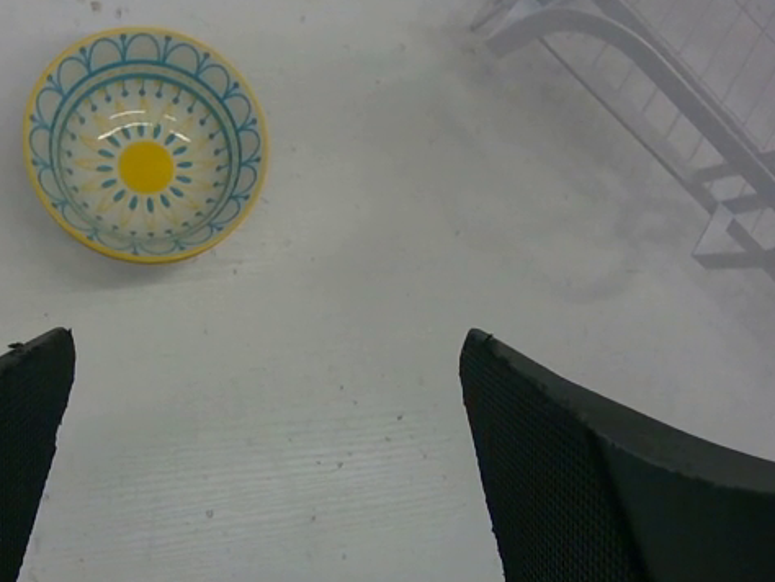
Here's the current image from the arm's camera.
breadth of the cream blue-rimmed bowl (centimetres): 12.0
